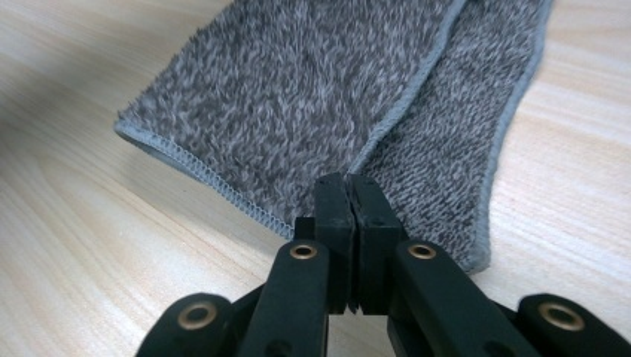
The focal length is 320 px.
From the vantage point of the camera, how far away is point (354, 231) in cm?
7.7

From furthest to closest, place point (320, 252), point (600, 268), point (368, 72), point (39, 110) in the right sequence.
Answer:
point (39, 110) → point (368, 72) → point (600, 268) → point (320, 252)

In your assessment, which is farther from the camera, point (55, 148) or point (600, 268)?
point (55, 148)

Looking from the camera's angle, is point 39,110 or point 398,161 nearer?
point 398,161

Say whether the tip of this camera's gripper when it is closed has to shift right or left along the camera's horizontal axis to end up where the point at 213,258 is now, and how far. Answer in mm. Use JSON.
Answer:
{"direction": "left", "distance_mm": 47}

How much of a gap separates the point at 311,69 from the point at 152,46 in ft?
0.346

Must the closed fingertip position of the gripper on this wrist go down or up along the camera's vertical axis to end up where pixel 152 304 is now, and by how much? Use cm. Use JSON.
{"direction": "down", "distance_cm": 3.7}

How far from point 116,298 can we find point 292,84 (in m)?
0.115

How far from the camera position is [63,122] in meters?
0.173

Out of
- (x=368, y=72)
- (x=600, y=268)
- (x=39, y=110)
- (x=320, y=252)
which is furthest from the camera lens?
(x=39, y=110)

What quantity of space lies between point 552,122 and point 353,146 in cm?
8.2

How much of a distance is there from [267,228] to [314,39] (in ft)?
0.351

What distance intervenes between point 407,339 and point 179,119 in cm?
11.4

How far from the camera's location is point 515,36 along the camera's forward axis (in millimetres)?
153

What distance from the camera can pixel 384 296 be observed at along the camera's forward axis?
7.6 centimetres

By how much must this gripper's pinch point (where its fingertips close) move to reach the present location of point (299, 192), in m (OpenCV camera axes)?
(-0.014, -0.004, 0.002)

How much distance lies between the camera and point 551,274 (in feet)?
0.335

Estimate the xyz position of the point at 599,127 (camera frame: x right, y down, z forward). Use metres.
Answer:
(0.111, -0.020, 0.125)

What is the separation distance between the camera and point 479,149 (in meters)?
0.112

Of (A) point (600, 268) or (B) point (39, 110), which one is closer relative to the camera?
(A) point (600, 268)

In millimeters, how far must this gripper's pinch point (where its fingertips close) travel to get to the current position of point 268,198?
25

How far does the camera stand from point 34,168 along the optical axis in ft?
0.523

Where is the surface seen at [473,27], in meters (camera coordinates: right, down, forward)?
(0.080, -0.076, 0.160)

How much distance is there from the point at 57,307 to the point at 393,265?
13.0 cm

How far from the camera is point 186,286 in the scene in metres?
0.118

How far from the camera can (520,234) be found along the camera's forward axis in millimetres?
110

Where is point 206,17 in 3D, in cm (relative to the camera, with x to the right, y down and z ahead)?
(-6.8, -10.2, 20.1)
